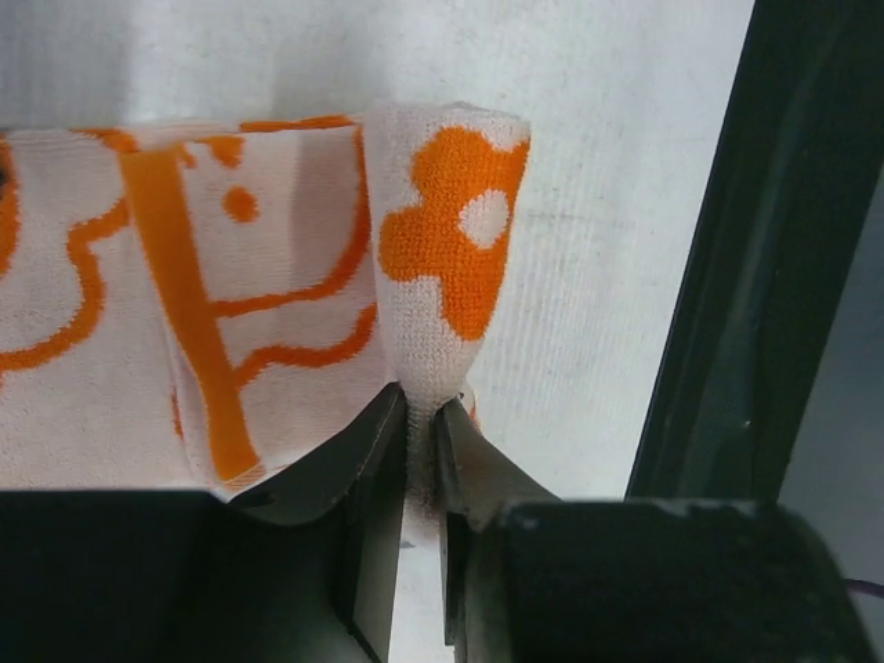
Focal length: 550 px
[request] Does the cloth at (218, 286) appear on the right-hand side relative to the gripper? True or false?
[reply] false
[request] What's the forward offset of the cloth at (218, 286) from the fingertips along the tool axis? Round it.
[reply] around 2 inches
